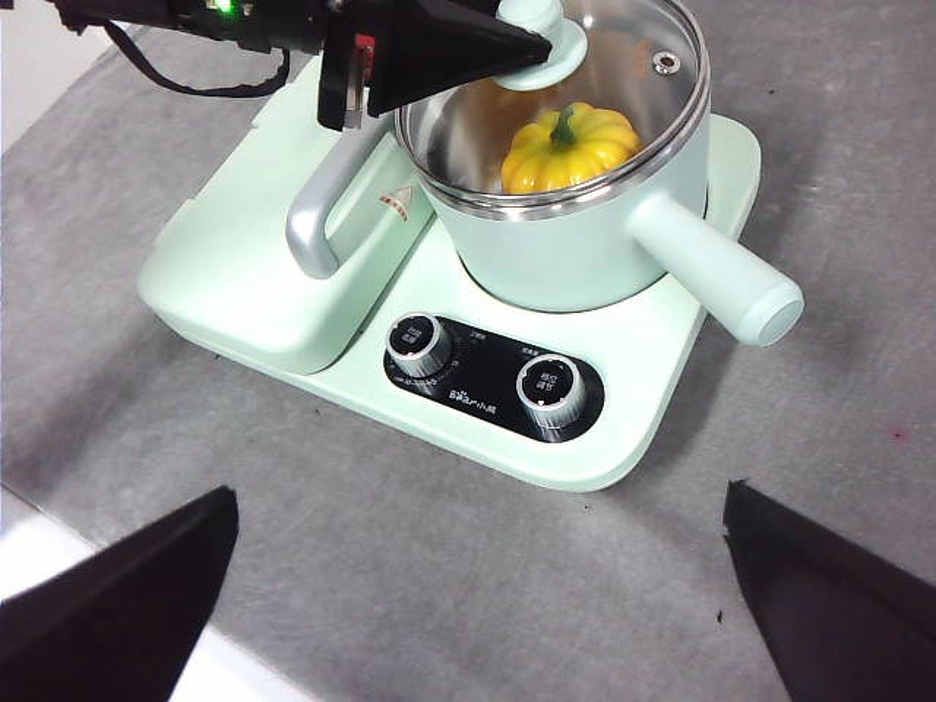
pre-approach gripper alignment for the glossy yellow-orange pumpkin at (571, 146) (mm; positive means right and down) = 49, -45
the glossy yellow-orange pumpkin at (571, 146) forward separation from the gripper tips along the tool axis (mm) = 271
